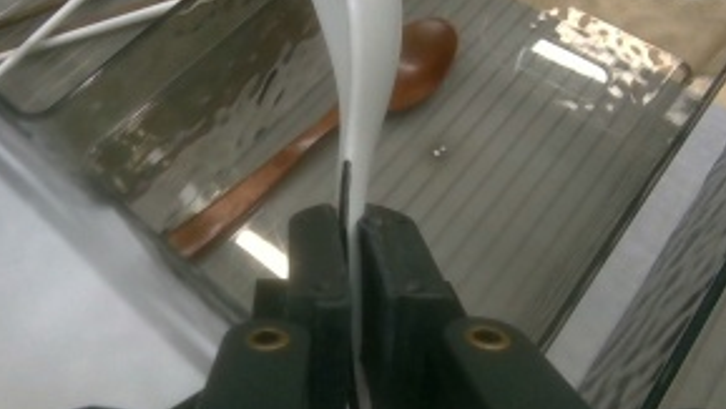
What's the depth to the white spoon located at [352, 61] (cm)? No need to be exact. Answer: 9 centimeters
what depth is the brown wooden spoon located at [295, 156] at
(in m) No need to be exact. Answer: 0.26 meters
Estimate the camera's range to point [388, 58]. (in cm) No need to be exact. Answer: 9 centimeters
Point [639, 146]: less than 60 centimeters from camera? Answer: yes
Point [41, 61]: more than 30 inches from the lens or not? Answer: no
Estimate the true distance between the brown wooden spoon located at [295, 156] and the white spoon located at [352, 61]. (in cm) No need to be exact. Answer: 18 centimeters
